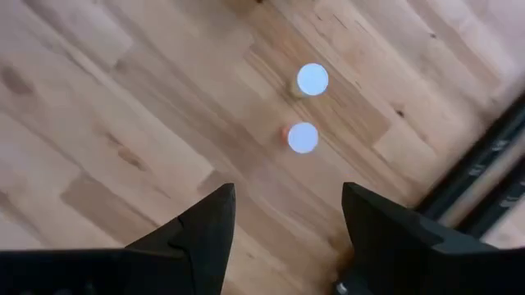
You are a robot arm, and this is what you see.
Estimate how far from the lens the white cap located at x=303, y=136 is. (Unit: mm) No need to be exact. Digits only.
218
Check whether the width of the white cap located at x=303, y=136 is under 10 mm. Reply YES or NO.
NO
